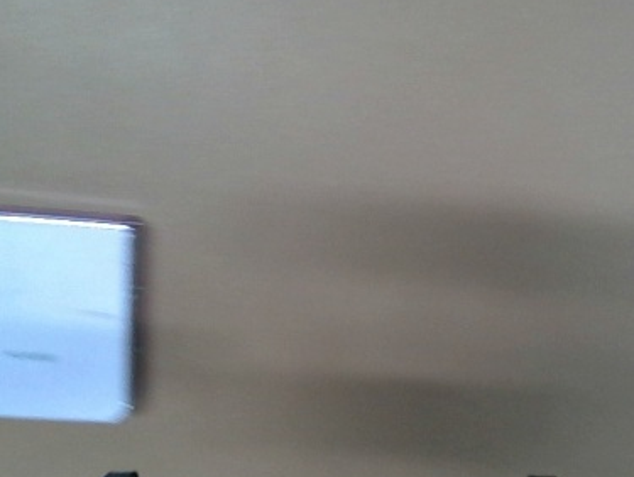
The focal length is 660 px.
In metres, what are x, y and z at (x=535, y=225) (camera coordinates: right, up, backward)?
(0.091, 0.005, -0.266)

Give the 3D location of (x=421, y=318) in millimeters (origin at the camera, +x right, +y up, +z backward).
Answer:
(45, -34, -277)

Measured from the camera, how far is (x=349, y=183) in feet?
0.876

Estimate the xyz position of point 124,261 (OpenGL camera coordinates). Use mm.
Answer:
(-74, -9, -261)

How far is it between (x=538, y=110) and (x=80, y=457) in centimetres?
24.8

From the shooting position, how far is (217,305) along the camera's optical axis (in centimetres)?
28.0

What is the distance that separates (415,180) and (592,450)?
149mm

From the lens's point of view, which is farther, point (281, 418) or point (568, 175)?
point (281, 418)

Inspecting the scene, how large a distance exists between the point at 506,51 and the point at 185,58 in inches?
4.94

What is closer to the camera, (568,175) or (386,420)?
(568,175)

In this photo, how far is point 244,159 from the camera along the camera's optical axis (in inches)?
10.53

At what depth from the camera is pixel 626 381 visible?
277 mm

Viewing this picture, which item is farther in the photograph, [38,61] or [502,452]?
[502,452]

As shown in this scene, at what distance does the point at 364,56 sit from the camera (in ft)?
0.843

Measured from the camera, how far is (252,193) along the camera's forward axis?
0.270 meters

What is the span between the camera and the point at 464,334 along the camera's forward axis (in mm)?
277

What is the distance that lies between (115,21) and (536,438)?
0.814 feet

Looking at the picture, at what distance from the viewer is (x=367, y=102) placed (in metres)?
0.260

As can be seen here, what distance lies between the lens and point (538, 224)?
0.872 ft

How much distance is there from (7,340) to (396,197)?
6.44 inches

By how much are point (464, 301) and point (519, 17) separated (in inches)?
4.61
